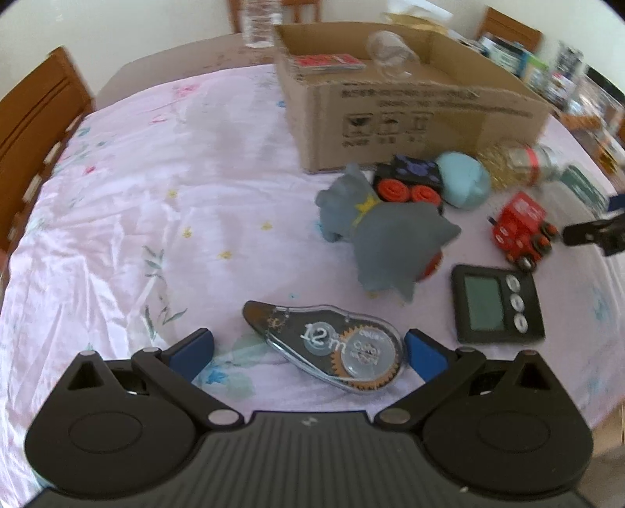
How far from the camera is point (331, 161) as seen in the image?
0.206 metres

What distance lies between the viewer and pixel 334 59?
304mm

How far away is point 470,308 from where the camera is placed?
151 mm

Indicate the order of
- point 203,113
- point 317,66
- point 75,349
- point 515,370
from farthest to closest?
point 317,66
point 203,113
point 75,349
point 515,370

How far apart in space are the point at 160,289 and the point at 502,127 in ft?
0.973

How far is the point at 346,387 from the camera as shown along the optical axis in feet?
0.422

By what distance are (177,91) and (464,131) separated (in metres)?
0.339

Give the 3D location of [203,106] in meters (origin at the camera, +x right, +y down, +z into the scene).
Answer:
(-0.118, -0.176, 0.277)

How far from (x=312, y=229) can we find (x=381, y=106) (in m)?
0.097

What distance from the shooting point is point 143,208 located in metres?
0.195

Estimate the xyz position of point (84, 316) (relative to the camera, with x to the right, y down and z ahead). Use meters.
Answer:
(-0.149, 0.036, 0.149)

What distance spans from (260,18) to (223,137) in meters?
0.328

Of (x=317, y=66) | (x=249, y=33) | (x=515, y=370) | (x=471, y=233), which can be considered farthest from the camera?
(x=249, y=33)

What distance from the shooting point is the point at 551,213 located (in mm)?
204

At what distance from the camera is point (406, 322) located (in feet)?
0.508

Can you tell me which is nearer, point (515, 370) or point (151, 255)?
point (515, 370)

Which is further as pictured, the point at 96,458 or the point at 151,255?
the point at 151,255

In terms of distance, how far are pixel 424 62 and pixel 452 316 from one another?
1.348 feet

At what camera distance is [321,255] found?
7.00 inches

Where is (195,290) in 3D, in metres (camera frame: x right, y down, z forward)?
(-0.067, 0.016, 0.162)

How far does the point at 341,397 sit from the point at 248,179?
0.535ft

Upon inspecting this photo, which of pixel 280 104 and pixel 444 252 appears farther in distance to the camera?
pixel 280 104

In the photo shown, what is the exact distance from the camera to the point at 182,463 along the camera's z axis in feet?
0.138
